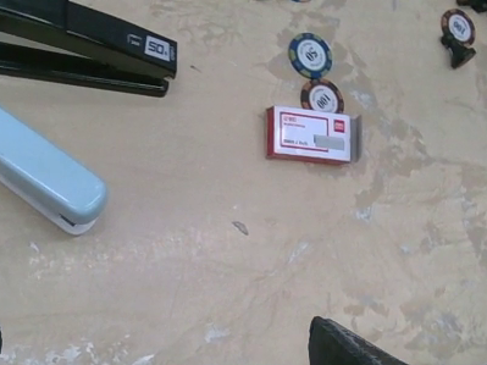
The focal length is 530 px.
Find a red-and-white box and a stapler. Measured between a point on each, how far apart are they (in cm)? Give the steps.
Red-and-white box: pixel (313, 136), depth: about 40.1 cm
Stapler: pixel (17, 32), depth: about 30.8 cm
Gap in the image plane: about 20.2 cm
Depth gap = 40.1 - 30.8 = 9.3 cm
Distance = sqrt(gap in the image plane^2 + depth gap^2) = sqrt(20.2^2 + 9.3^2) = 22.2 cm
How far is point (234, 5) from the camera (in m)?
0.42
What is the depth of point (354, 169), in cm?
43.0
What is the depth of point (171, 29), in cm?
39.3
